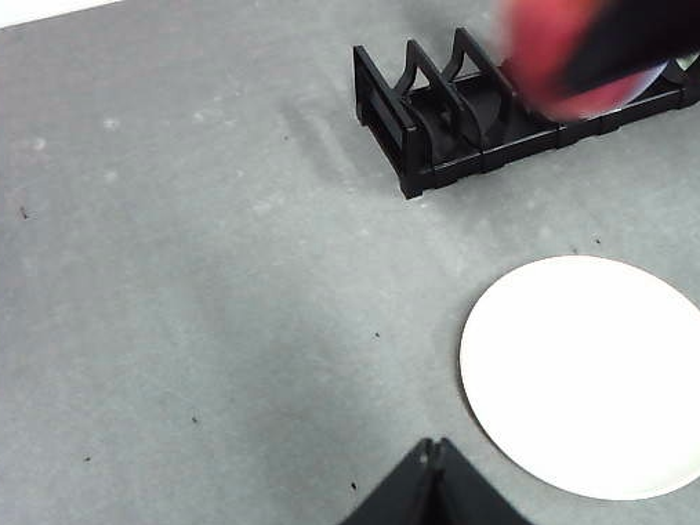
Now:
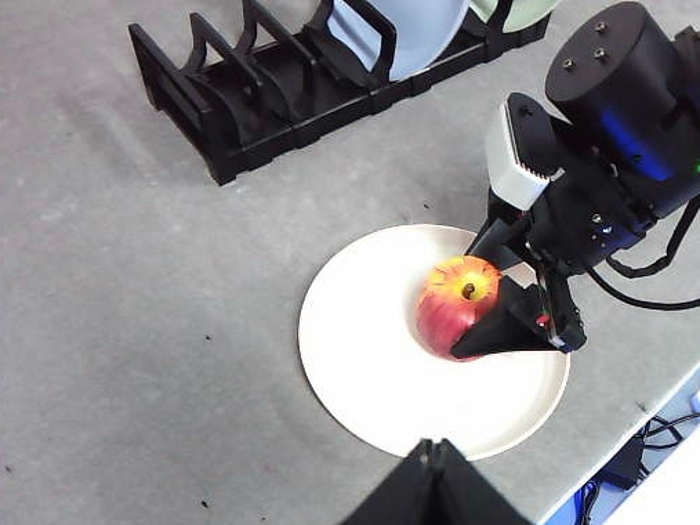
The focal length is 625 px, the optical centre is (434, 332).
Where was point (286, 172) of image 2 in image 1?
[468, 193]
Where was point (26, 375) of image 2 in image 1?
[222, 341]
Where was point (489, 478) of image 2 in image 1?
[629, 523]
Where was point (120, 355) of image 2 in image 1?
[301, 337]
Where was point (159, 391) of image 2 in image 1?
[329, 375]
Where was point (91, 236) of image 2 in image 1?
[292, 229]
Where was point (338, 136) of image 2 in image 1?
[522, 165]
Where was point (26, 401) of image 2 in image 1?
[219, 363]
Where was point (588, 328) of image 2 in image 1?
out of view
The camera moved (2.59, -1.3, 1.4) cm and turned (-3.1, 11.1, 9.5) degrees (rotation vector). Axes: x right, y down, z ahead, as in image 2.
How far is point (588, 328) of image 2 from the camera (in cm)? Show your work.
Same point in image 1: out of view, so can't triangulate
Estimated depth ≈ 50.9 cm
